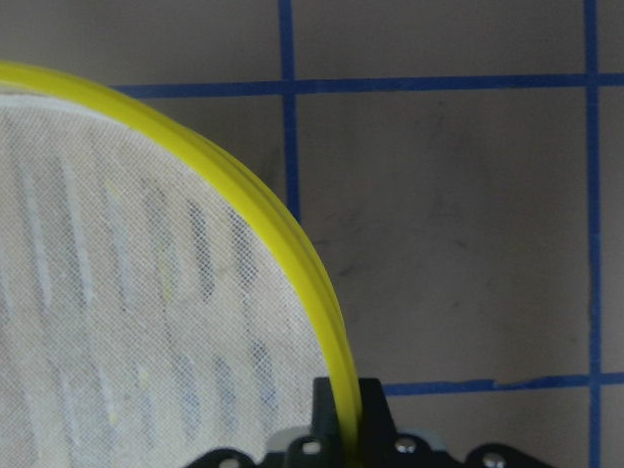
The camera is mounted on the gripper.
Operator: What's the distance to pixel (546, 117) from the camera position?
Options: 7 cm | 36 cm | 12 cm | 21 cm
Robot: 36 cm
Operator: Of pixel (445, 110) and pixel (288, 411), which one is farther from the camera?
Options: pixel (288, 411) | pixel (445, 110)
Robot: pixel (445, 110)
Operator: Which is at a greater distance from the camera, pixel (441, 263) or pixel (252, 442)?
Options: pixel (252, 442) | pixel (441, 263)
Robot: pixel (441, 263)
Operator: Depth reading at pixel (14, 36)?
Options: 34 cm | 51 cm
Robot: 34 cm
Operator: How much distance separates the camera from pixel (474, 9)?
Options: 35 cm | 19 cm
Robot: 35 cm
